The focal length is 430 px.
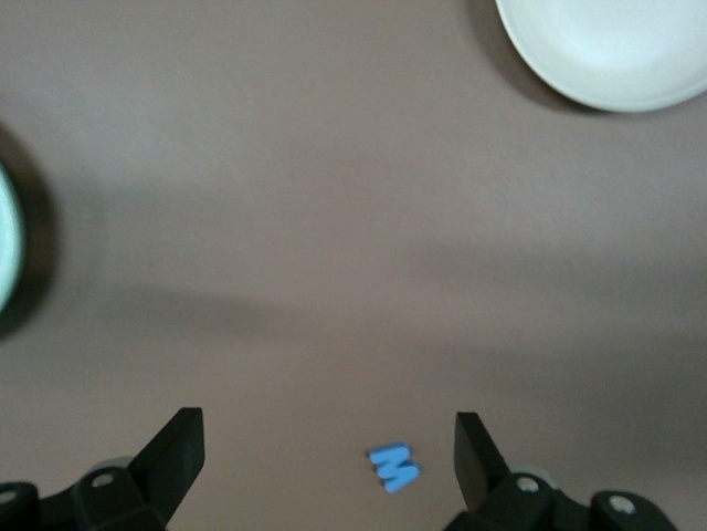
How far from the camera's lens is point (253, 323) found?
1.102 feet

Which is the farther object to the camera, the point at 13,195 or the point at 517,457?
the point at 517,457

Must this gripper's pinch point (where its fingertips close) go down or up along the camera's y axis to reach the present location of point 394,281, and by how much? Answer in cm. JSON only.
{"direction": "up", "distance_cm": 5.3}

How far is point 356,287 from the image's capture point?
333 millimetres

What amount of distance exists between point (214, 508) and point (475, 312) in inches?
10.82

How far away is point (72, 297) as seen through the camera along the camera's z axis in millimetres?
330

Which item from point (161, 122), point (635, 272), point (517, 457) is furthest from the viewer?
point (517, 457)

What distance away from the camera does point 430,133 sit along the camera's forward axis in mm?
315

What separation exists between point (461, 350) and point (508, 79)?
0.21 meters

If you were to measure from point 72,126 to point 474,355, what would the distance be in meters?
0.35

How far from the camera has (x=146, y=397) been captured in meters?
0.34

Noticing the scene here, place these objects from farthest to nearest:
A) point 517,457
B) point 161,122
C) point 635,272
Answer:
point 517,457 > point 635,272 > point 161,122

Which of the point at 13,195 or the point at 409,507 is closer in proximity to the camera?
the point at 13,195

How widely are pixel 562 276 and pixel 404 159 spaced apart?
0.503ft

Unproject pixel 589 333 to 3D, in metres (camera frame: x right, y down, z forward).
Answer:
(0.187, 0.051, 0.342)

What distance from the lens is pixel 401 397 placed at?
349 millimetres

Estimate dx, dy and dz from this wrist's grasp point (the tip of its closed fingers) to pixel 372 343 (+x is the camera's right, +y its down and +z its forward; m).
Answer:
(0.023, -0.004, 0.176)

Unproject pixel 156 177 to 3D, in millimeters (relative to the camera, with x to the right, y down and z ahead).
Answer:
(-149, -69, 316)

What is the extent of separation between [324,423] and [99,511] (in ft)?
0.89

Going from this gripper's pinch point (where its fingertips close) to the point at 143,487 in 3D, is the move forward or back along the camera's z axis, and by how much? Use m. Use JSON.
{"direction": "back", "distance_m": 0.053}

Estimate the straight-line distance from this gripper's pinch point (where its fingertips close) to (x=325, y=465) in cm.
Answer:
21.9

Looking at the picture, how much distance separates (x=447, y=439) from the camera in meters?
0.36

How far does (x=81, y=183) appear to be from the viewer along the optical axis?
1.035 ft

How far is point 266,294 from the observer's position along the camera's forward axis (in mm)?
333

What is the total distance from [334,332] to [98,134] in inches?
8.97

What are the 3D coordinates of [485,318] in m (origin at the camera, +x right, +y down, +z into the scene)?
(0.102, 0.038, 0.339)

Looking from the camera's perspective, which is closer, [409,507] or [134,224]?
[134,224]
